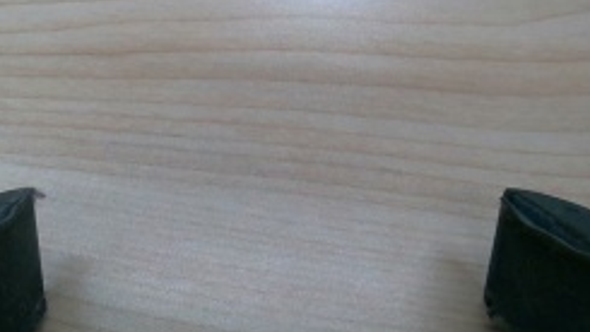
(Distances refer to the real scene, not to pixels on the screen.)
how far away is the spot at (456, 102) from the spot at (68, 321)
The direct distance between the spot at (68, 321) and the spot at (456, 102) works out to 4.4 in.
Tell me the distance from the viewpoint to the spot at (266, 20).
The estimated depth of the spot at (266, 20) from the camera is 6.0 in.
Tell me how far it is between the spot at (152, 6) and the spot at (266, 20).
The spot at (152, 6) and the spot at (266, 20) are 1.3 in apart.
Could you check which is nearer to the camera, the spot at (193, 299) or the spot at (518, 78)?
Measured from the camera, the closer of the spot at (193, 299) and the spot at (518, 78) is the spot at (193, 299).
